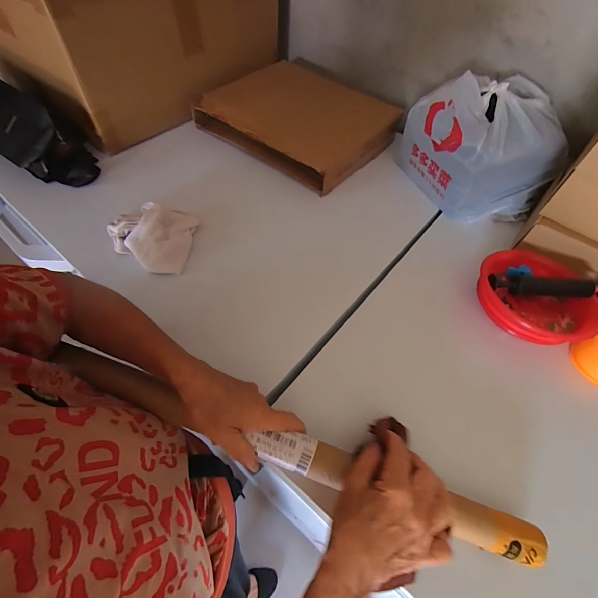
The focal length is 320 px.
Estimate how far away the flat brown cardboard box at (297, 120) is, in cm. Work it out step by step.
Edge pixels: (193, 118), (402, 110)
Actual size ≈ 47.9 cm
Size in pixels = √((402 - 193)² + (118 - 110)²) = 209 px
Distance from the camera = focal length · actual size / size in pixels = 320 · 47.9 / 209 = 73.3 cm
